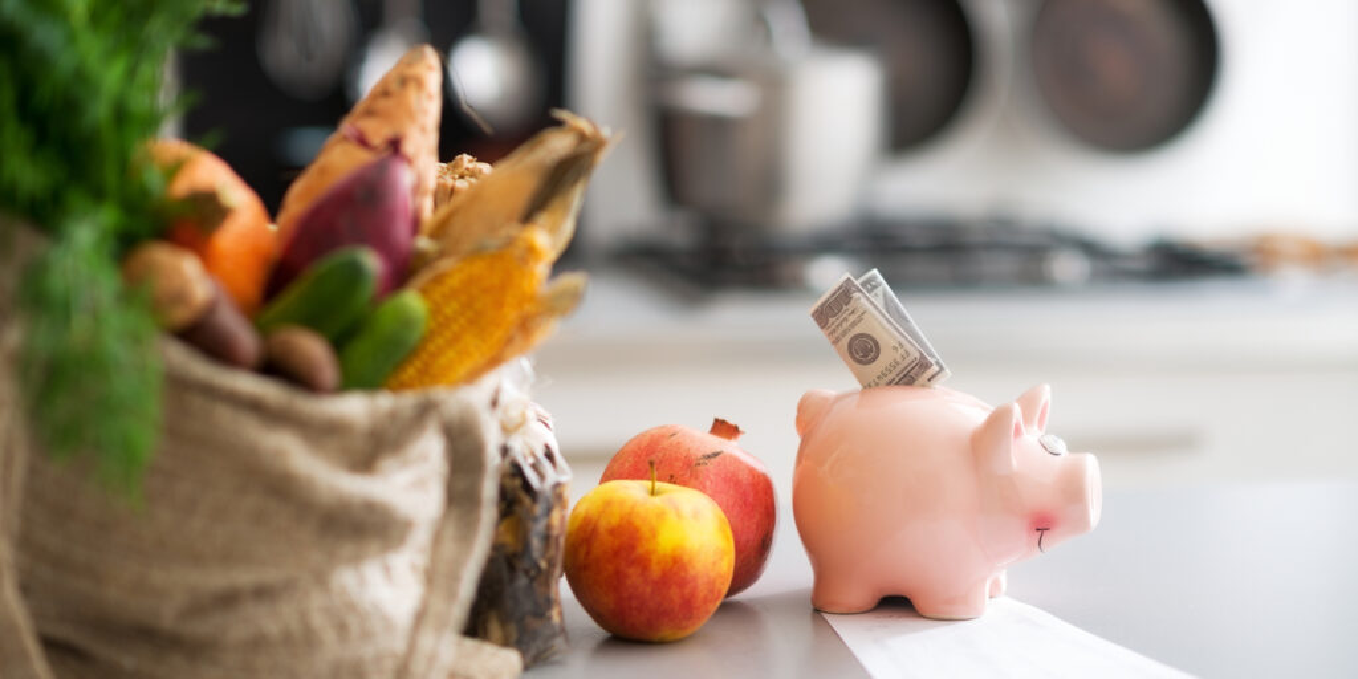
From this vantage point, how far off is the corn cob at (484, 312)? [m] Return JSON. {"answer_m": 0.831}
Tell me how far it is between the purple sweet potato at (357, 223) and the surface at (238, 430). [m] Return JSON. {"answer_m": 0.098}
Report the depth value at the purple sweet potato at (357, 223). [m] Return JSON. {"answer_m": 0.823}
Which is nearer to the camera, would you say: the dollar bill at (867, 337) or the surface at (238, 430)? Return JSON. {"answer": "surface at (238, 430)"}
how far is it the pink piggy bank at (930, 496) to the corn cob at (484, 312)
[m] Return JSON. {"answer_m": 0.255}
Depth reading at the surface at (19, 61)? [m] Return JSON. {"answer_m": 0.750}
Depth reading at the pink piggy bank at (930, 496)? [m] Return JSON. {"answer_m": 0.980}
